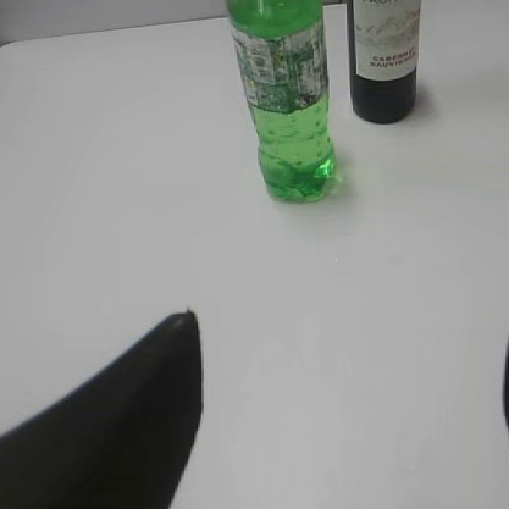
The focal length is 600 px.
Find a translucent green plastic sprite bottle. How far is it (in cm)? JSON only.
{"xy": [278, 70], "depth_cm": 39.2}
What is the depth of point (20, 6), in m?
0.67
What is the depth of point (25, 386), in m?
0.39
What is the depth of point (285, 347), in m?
0.40
